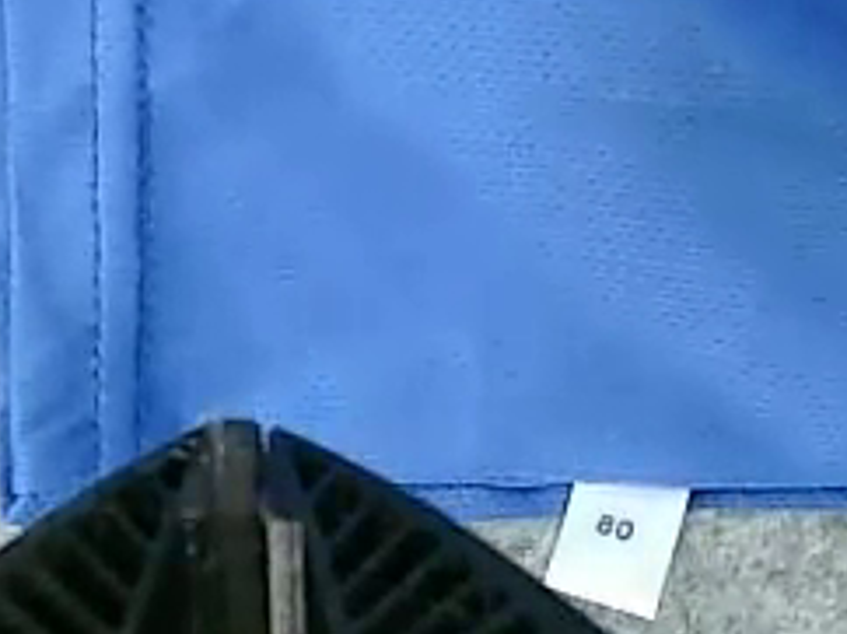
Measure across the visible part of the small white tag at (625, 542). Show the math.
True size ≈ 1.5 cm
Endpoints: (563, 523), (673, 557)
Size in pixels = √((673 − 563)² + (557 − 523)²) = 115 px
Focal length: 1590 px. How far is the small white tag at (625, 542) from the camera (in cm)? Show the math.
Distance = focal length × true size ÷ size in pixels = 1590 × 1.5 ÷ 115 = 20.7 cm
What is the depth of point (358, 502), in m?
0.122
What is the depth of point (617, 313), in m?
0.200
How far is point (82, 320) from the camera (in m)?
0.201
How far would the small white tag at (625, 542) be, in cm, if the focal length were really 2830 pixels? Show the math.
Distance = focal length × true size ÷ size in pixels = 2830 × 1.5 ÷ 115 = 36.9 cm
